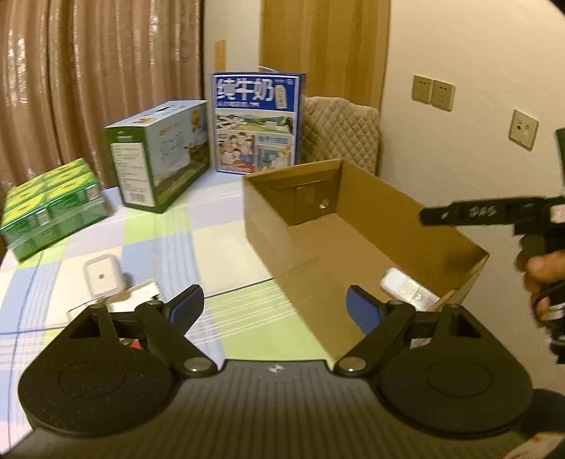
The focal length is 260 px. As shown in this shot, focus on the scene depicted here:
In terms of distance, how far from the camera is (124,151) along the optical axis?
1.546ft

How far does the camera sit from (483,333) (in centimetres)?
6.2

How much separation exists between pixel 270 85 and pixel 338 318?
522 millimetres

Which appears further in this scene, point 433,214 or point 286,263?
point 286,263

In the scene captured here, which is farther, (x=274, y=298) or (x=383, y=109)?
(x=383, y=109)

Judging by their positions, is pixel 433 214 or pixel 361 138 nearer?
pixel 433 214

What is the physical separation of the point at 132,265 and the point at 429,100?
944 mm

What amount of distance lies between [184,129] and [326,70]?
47.9 cm

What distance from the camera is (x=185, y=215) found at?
547mm

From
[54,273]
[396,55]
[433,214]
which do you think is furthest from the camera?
[396,55]

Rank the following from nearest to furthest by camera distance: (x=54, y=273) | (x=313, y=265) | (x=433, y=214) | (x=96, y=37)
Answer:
(x=433, y=214), (x=313, y=265), (x=54, y=273), (x=96, y=37)

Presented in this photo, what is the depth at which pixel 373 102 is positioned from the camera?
2.826ft

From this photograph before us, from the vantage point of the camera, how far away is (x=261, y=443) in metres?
0.036

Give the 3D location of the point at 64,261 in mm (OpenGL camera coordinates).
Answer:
(-425, -74, -400)

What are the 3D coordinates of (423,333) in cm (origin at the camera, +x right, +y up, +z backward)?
(5.7, -4.2, -8.4)

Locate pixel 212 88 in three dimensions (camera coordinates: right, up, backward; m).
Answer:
(-0.159, 0.344, -0.588)

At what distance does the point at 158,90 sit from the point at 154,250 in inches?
44.18

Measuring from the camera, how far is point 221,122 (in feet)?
2.088

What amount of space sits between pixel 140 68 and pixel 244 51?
777 mm

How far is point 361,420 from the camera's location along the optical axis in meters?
0.041

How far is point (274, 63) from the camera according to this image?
2.112 feet

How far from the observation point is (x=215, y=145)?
26.77 inches

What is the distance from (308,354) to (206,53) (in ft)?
4.591
